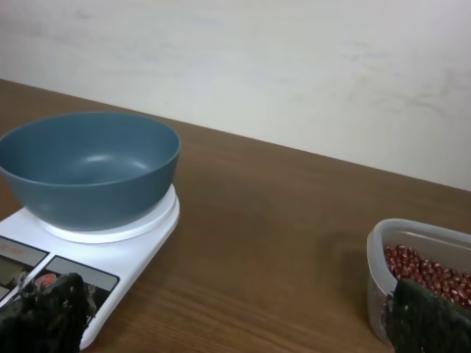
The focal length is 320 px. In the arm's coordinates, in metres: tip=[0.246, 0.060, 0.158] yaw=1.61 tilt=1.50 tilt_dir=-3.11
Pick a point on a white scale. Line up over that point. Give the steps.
White scale: pixel (38, 257)
Spot straight below the gripper: below the picture
Offset right in the picture ≈ -0.166 m
Offset up in the picture ≈ 0.145 m
Picture right, in the arm's axes = (cos(yaw), sin(yaw)) = (cos(1.61), sin(1.61)) = (-0.039, 0.999)
Picture up, in the arm's axes = (-sin(yaw), cos(yaw)) = (-0.999, -0.039)
Move = offset right * picture right + offset up * picture up = -0.166 * (-0.039, 0.999) + 0.145 * (-0.999, -0.039) = (-0.138, -0.171) m
New position = tip + move = (0.246, 0.060) + (-0.138, -0.171) = (0.108, -0.111) m
Distance to move = sqrt((-0.138)^2 + (-0.171)^2) = 0.220 m
Already lined up (within 0.02 m)? 0.220 >= 0.02, so no
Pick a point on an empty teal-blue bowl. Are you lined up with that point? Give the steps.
Empty teal-blue bowl: pixel (85, 168)
Spot straight below the gripper: below the picture
Offset right in the picture ≈ -0.176 m
Offset up in the picture ≈ 0.268 m
Picture right, in the arm's axes = (cos(yaw), sin(yaw)) = (cos(1.61), sin(1.61)) = (-0.039, 0.999)
Picture up, in the arm's axes = (-sin(yaw), cos(yaw)) = (-0.999, -0.039)
Move = offset right * picture right + offset up * picture up = -0.176 * (-0.039, 0.999) + 0.268 * (-0.999, -0.039) = (-0.261, -0.186) m
New position = tip + move = (0.246, 0.060) + (-0.261, -0.186) = (-0.015, -0.126) m
Distance to move = sqrt((-0.261)^2 + (-0.186)^2) = 0.320 m
Lined up (within 0.02 m)? 0.320 >= 0.02, so no
